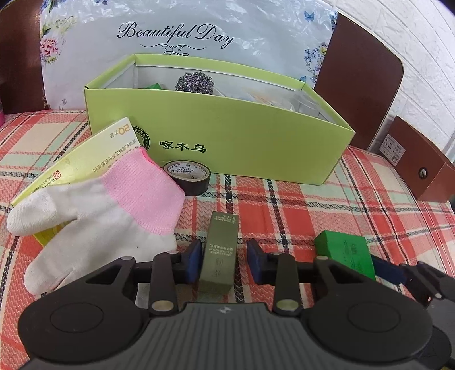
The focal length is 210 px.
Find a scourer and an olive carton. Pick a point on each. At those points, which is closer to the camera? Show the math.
Scourer: at (194, 82), depth ≈ 20.1 cm
Olive carton: at (219, 253), depth ≈ 13.2 cm
Depths: 13.2 < 20.1
Closer to the camera: olive carton
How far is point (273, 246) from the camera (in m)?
0.179
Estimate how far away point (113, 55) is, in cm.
23.6
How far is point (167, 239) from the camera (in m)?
0.142
